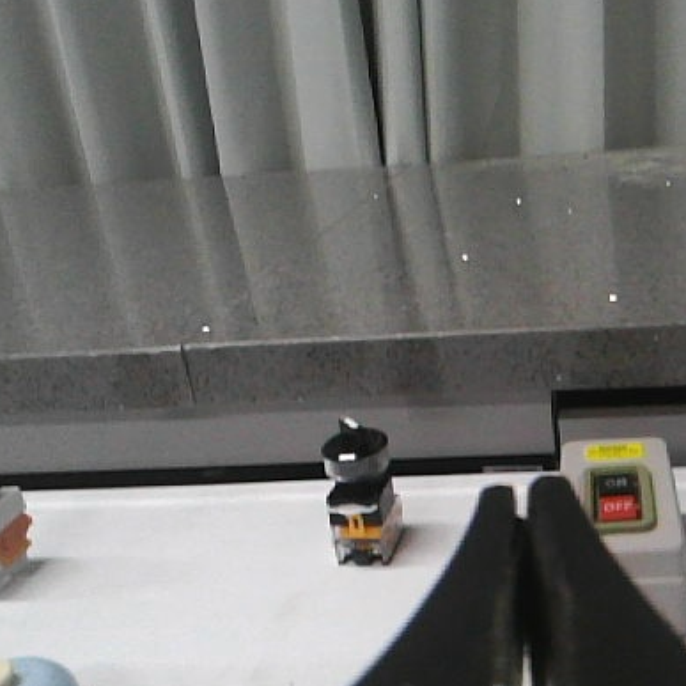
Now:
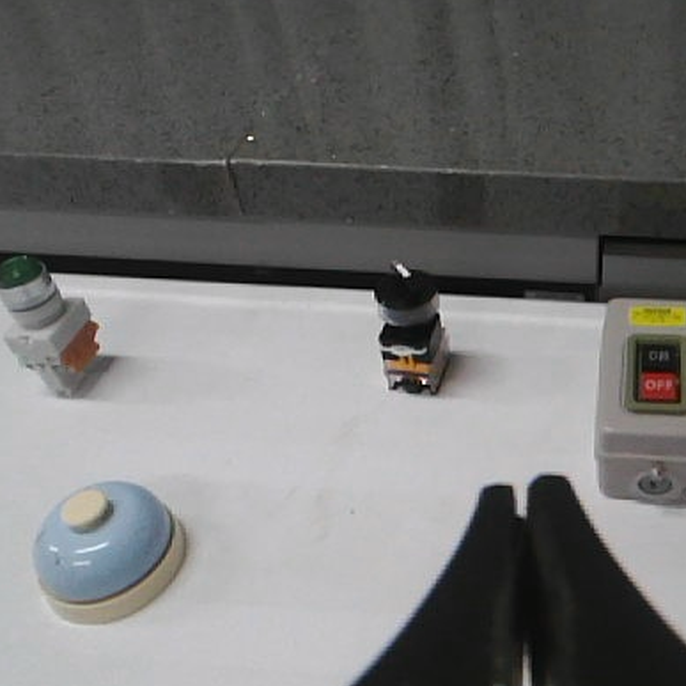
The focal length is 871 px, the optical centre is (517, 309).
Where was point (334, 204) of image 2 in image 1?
[285, 383]
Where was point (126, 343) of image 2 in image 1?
[59, 545]
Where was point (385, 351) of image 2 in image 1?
[333, 514]
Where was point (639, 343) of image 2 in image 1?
[595, 474]
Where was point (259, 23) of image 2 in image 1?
[225, 256]
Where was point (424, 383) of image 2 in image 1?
[375, 553]
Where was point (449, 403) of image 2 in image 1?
[402, 571]
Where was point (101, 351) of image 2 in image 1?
[32, 552]
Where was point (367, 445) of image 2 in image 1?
[313, 618]
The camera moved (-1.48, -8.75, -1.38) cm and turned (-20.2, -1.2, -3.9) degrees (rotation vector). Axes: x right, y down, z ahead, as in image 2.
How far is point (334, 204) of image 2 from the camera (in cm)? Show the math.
In image 1: (285, 383)
Lens distortion: small
Corrected for the turn = (285, 383) rotated by (20.2, 1.2, 3.9) degrees = (303, 54)
Parallax in y = 54 - 204 = -150 px
Pixels from centre = 54 - 309 = -255 px
Depth = (focal length · move down - pixels from centre · move ahead) / parallax = (871 · (-8.75) - (-255) · (-1.38)) / (-150) = (-7621.25 - 351.9) / (-150) = -7973.15 / (-150) = 53.2 cm
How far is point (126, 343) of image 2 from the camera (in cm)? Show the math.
In image 1: (59, 545)
Lens distortion: small
Corrected for the turn = (59, 545) rotated by (20.2, 1.2, 3.9) degrees = (89, 202)
Parallax in y = 202 - 343 = -141 px
Pixels from centre = 202 - 309 = -107 px
Depth = (focal length · move down - pixels from centre · move ahead) / parallax = (871 · (-8.75) - (-107) · (-1.38)) / (-141) = (-7621.25 - 147.66) / (-141) = -7768.91 / (-141) = 55.1 cm
